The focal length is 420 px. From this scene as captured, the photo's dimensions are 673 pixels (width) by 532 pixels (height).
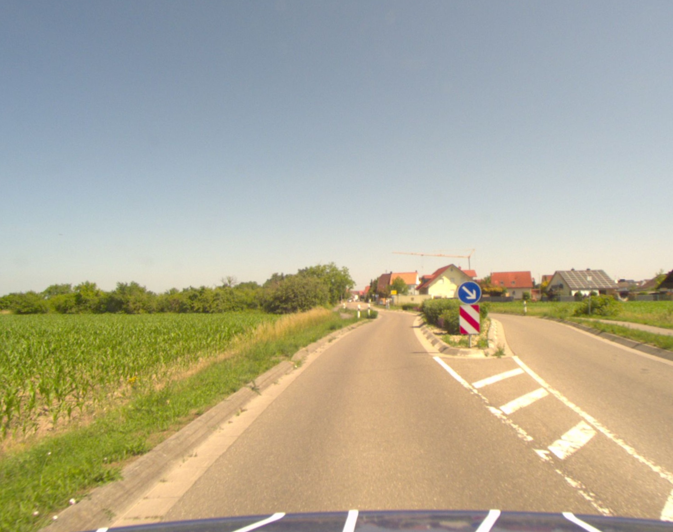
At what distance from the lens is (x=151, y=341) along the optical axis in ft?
54.6

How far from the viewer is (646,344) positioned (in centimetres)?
1127

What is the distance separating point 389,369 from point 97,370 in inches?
315

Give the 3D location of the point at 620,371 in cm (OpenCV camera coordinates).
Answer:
(602, 222, 842)

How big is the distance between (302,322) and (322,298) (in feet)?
153

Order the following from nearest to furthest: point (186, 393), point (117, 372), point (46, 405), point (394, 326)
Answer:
point (186, 393) < point (46, 405) < point (117, 372) < point (394, 326)

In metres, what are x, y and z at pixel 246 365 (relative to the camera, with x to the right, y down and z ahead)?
(-2.14, 2.39, 9.98)

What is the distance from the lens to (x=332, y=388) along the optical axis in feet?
25.4

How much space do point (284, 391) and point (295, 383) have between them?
0.72m

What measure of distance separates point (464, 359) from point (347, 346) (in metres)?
5.15

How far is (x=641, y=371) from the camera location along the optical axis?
335 inches

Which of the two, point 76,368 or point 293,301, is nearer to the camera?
point 76,368

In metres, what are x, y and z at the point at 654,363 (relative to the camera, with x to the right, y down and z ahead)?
(7.50, 2.28, 9.36)

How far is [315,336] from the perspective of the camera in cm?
1727

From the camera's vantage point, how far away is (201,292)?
7976 centimetres

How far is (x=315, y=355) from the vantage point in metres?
12.8

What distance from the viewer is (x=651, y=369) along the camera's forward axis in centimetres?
866

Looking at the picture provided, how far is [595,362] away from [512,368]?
2.56 metres

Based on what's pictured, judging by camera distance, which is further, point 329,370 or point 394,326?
point 394,326

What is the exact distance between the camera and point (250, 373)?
8303mm

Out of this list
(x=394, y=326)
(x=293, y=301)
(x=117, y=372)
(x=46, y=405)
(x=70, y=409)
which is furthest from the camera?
(x=293, y=301)

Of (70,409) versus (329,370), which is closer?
(70,409)

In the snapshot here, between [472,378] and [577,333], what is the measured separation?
12.1 m
